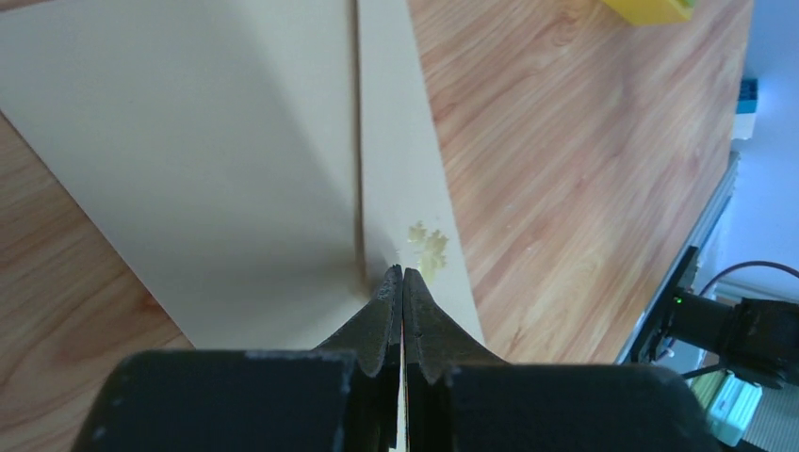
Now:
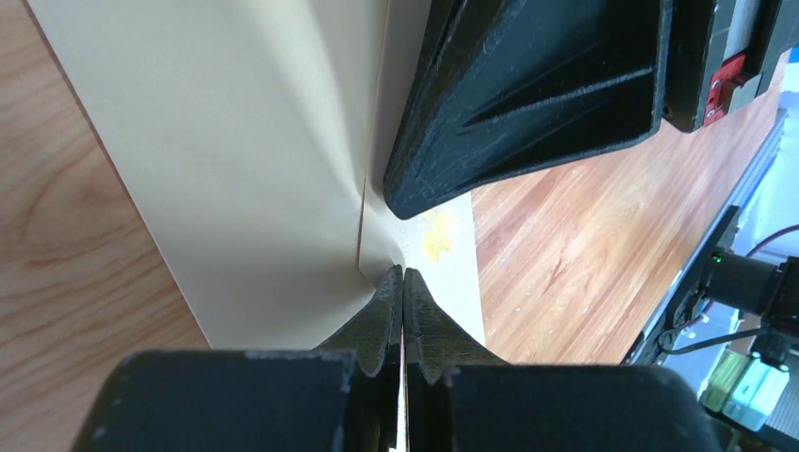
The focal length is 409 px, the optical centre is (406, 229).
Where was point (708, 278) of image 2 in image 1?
[669, 318]
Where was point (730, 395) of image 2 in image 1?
[708, 411]
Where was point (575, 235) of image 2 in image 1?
[536, 299]
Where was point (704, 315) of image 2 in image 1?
[669, 350]
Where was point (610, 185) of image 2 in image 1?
[568, 250]
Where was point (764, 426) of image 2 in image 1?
[741, 441]
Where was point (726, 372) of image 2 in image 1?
[703, 388]
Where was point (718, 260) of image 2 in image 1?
[679, 300]
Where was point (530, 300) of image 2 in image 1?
hidden
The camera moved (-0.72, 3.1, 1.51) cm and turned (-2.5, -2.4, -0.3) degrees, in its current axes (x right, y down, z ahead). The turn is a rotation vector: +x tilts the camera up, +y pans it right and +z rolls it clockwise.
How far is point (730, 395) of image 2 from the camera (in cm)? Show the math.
Match in image 1: (708, 411)
Lens distortion: small
With the camera's turn undone = (708, 411) rotated by (2.5, 2.4, 0.3) degrees = (728, 397)
Shift in x = 728 − 730 = -2 px, too small to triangulate
Depth ≈ 348.5 cm
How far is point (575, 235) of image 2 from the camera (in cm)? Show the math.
Match in image 1: (536, 299)
Lens distortion: small
With the camera's turn undone = (536, 299) rotated by (2.5, 2.4, 0.3) degrees = (554, 282)
Shift in y = 282 − 235 = 47 px
Pixels from centre = 282 − 229 = 53 px
Depth = (focal length × move down − pixels from centre × move ahead) / shift = (409 × 3.1 − 53 × 1.51) / 47 = (1267.9 − 80.03) / 47 = 1187.87 / 47 = 25.3 cm
